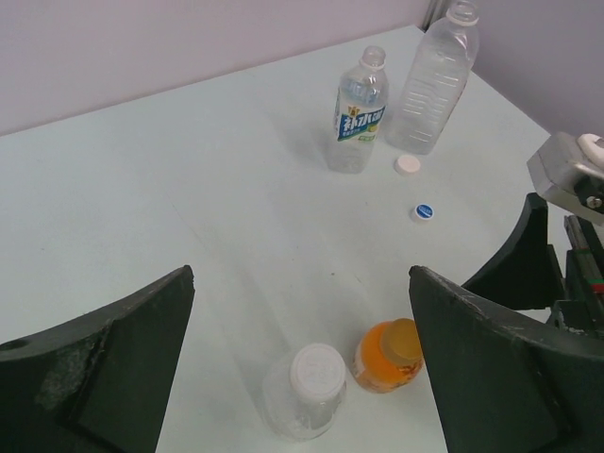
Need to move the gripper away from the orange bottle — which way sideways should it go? left
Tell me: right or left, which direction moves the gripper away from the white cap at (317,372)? left
